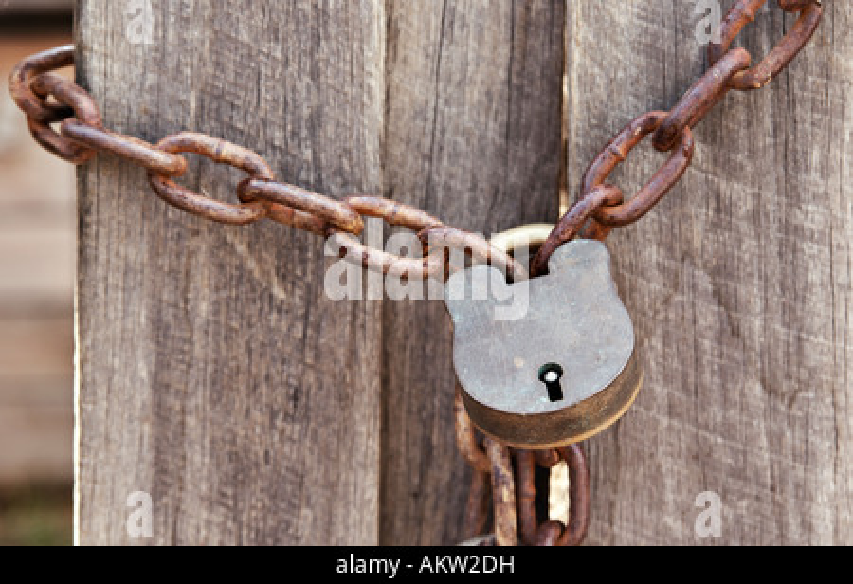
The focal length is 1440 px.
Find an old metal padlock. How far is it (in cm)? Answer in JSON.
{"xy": [544, 349], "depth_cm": 74.7}
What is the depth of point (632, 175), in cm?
83.2
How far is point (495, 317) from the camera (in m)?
0.76
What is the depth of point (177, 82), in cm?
83.1
